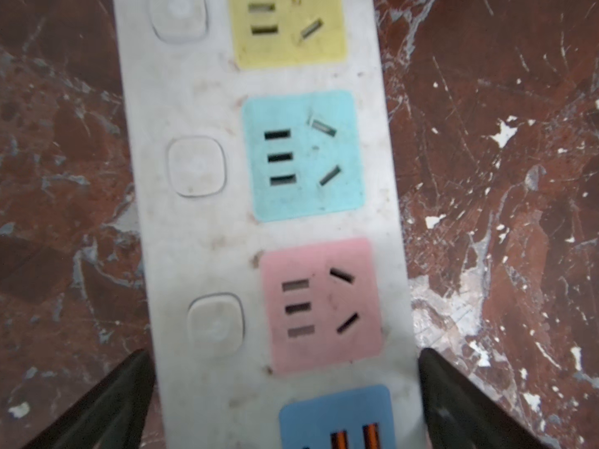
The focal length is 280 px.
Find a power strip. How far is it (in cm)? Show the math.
Location: (263, 167)
Endpoints: (140, 222), (395, 192)
Apparent size = sqrt((395 - 140)^2 + (222 - 192)^2) = 257 px
Real size: about 7.6 cm
Depth = focal length * real size / apparent size = 280 * 7.6 / 257 = 8.3 cm
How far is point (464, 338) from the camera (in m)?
0.120
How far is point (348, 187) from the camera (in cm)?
8.5
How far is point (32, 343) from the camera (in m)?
0.101
